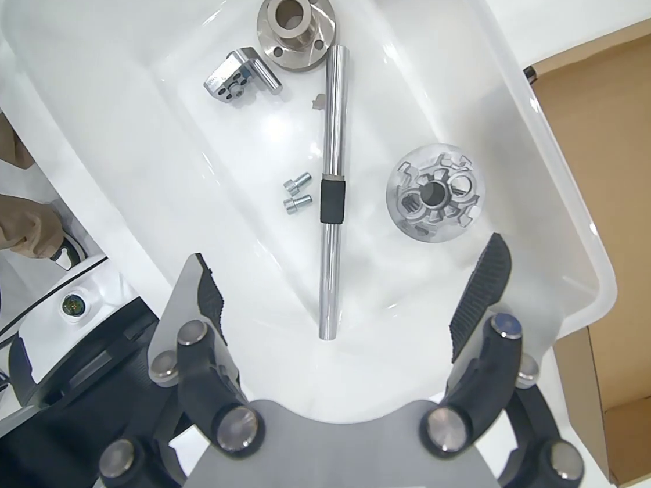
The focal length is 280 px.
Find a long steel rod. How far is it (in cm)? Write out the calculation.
Position in the image: (331, 151)
Edges: (328, 340), (337, 45)
Size in the image = √((337 − 328)² + (340 − 45)²) = 295 px
True size ≈ 24.0 cm
Distance from the camera = focal length × true size ÷ size in the image = 280 × 24.0 ÷ 295 = 22.8 cm
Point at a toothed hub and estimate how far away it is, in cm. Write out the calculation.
Position in the image: (435, 199)
Edges: (392, 217), (476, 171)
Size in the image = √((476 − 392)² + (217 − 171)²) = 96 px
True size ≈ 5.5 cm
Distance from the camera = focal length × true size ÷ size in the image = 280 × 5.5 ÷ 96 = 16.0 cm
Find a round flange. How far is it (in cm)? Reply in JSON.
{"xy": [297, 25], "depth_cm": 19.5}
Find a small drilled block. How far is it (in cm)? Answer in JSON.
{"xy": [238, 79], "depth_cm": 20.0}
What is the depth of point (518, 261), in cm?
8.8
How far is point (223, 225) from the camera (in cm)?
23.7
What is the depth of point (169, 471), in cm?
6.1
